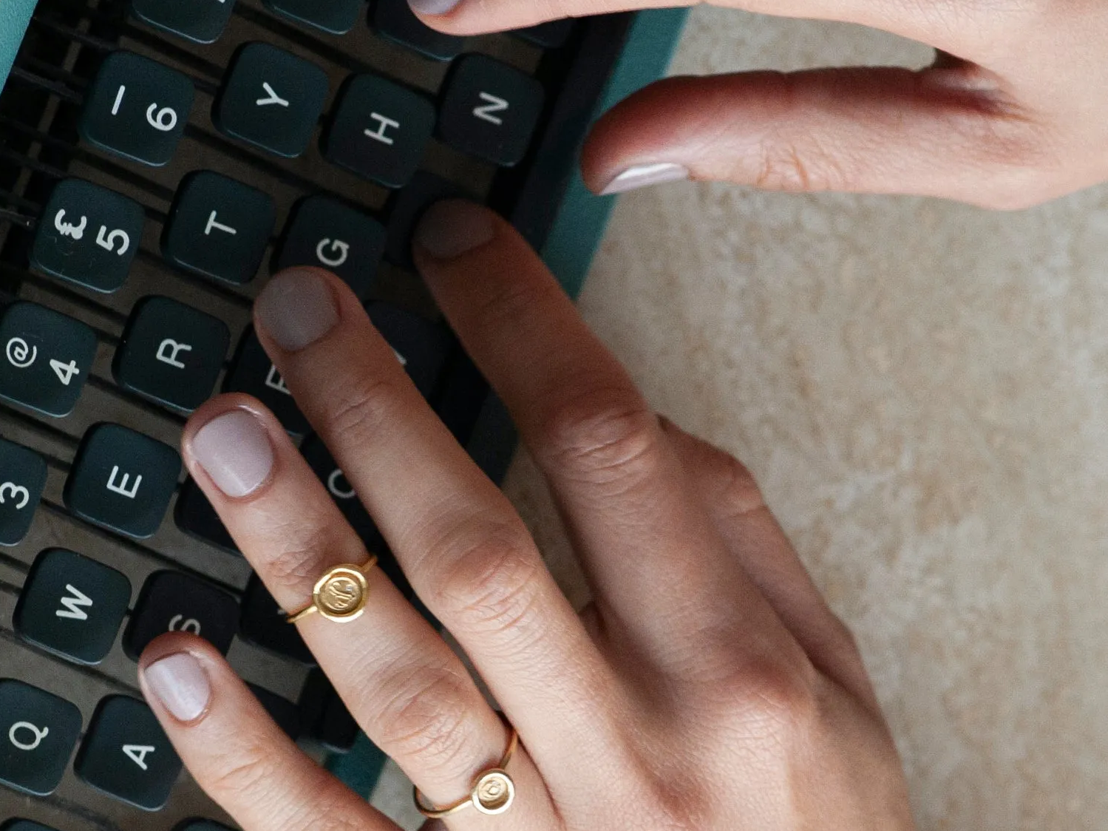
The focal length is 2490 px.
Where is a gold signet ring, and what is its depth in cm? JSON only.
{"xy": [483, 790], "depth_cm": 34.8}
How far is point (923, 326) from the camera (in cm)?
43.7
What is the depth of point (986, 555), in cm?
43.6
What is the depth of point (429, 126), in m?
0.374
